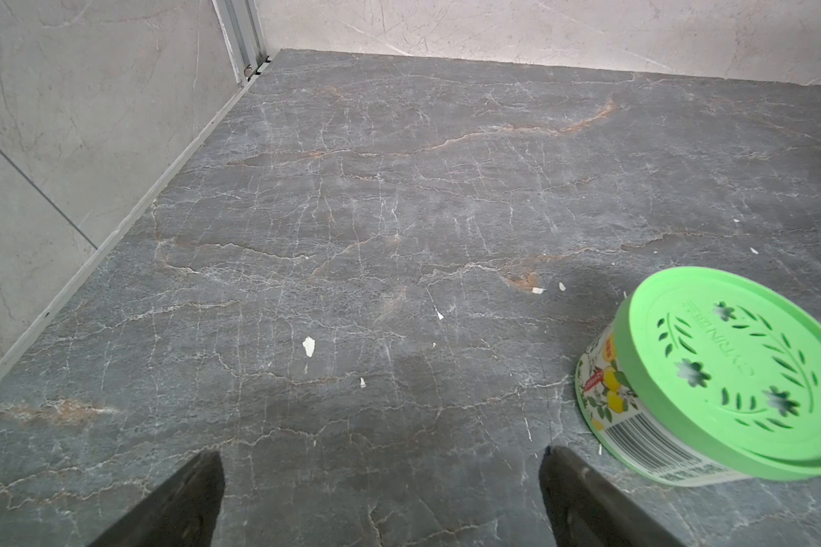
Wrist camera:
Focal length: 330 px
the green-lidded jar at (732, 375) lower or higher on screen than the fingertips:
higher
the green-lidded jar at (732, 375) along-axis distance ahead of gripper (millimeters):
21
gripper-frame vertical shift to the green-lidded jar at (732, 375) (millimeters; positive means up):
+15
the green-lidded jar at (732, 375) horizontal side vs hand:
right
